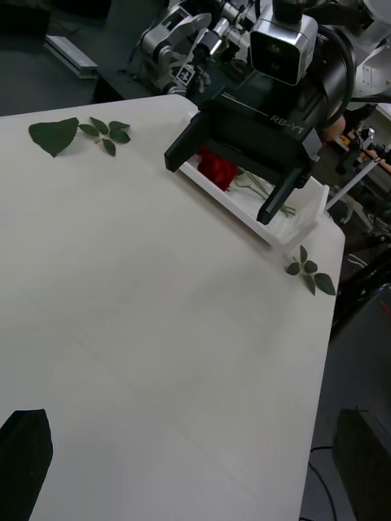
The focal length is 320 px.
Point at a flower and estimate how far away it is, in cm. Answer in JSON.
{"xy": [221, 172], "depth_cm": 70.6}
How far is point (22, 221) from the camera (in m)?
0.442
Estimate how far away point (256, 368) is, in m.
0.491
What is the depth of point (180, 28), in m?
1.901
